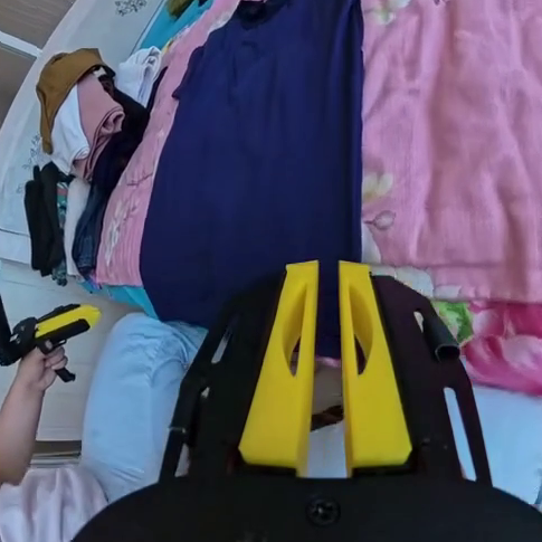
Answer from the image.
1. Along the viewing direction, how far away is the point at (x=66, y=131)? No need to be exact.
Roughly 67 centimetres.
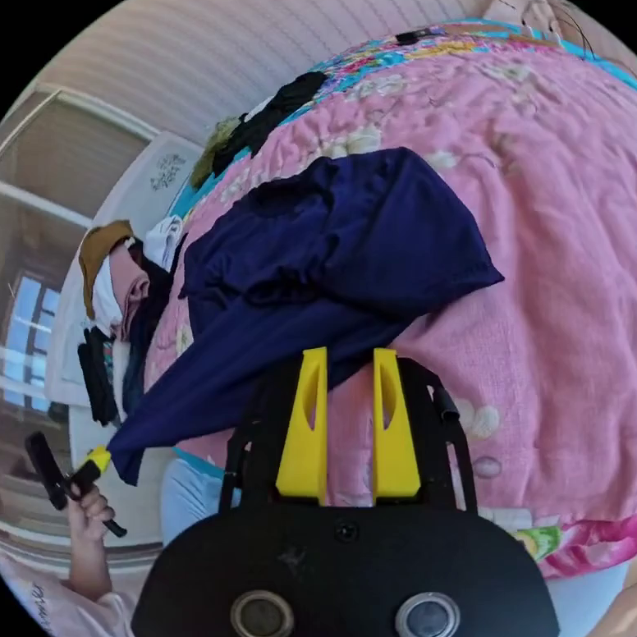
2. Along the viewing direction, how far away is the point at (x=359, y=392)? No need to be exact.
Roughly 15 centimetres.
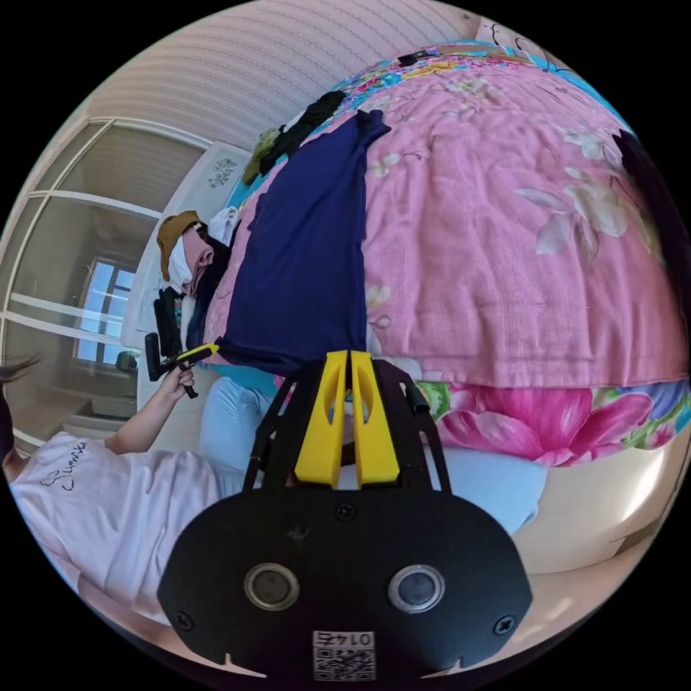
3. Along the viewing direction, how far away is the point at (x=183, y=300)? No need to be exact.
Roughly 72 centimetres.
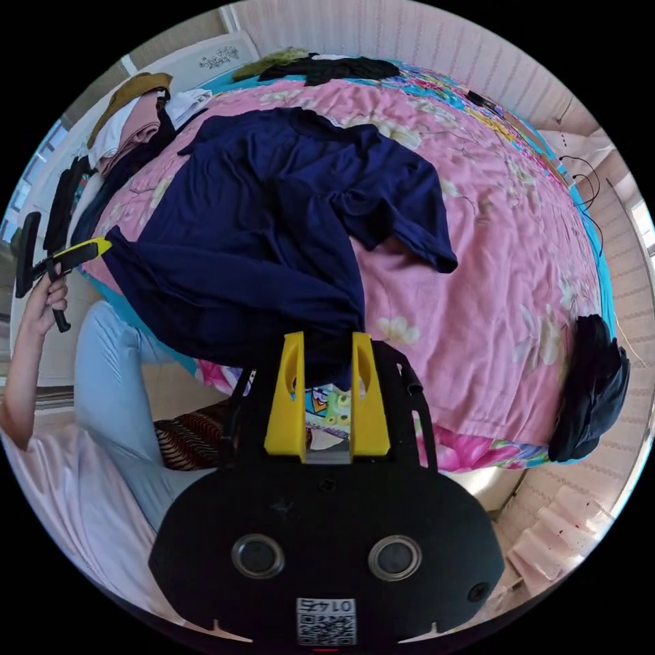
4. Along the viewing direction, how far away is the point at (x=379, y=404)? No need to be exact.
Roughly 7 centimetres.
